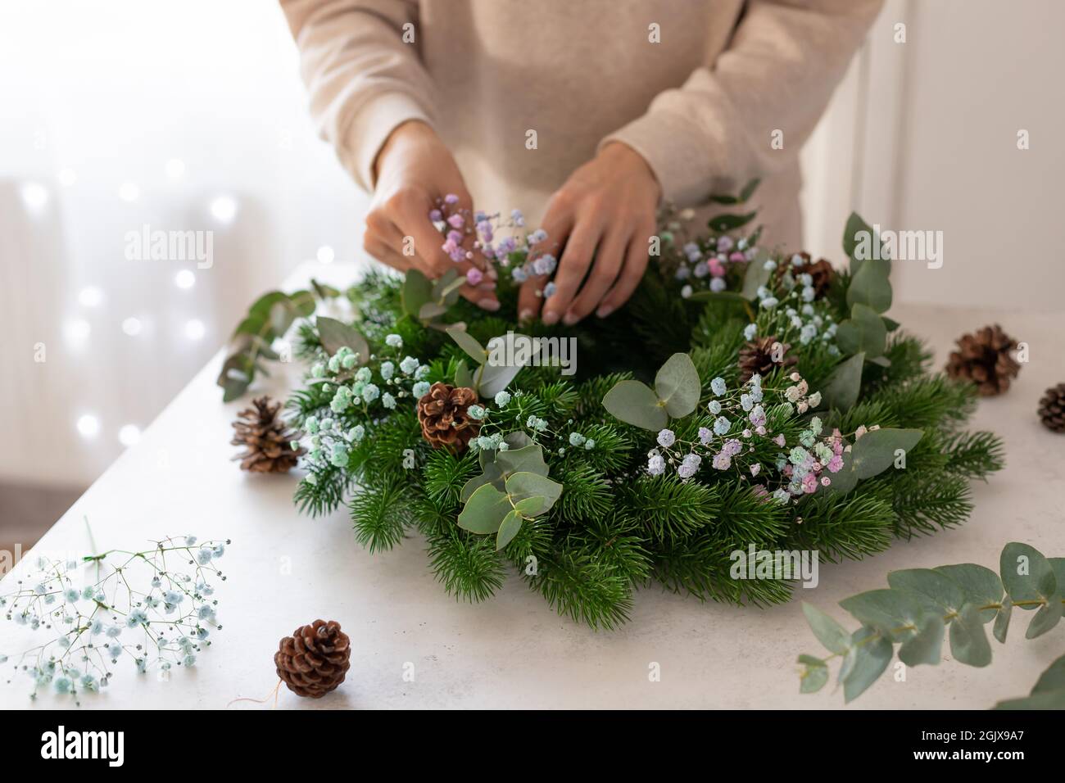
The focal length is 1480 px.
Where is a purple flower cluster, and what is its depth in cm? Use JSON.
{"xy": [487, 244], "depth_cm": 101.8}
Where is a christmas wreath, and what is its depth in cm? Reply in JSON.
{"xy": [623, 417], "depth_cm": 81.7}
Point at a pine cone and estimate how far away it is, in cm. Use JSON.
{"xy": [313, 658], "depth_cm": 76.2}
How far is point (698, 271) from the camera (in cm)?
101.8
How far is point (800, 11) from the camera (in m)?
1.174
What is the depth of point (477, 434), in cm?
85.1
